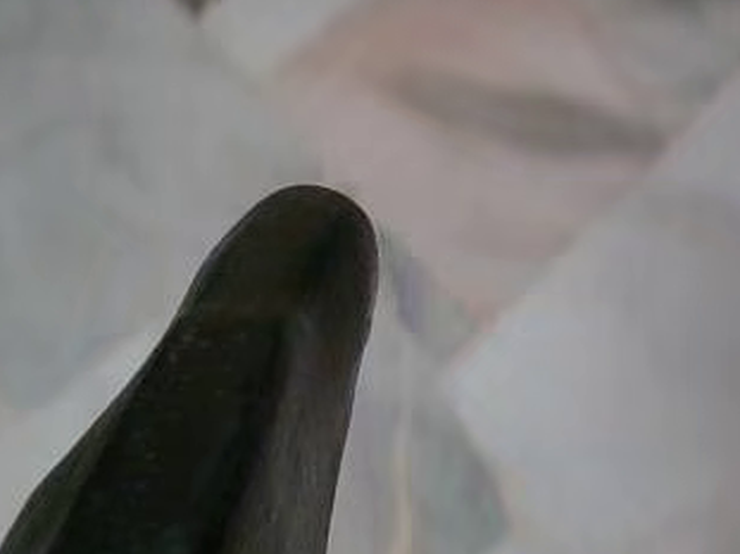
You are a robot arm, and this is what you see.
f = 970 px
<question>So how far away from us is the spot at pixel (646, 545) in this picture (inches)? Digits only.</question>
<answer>25.7</answer>
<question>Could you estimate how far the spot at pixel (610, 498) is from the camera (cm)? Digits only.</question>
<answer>67.0</answer>
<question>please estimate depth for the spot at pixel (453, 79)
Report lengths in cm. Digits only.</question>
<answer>84.1</answer>
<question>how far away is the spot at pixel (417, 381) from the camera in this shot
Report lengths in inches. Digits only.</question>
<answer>29.0</answer>
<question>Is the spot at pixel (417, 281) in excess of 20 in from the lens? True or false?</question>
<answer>True</answer>
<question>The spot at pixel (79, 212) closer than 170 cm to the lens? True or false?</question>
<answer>True</answer>
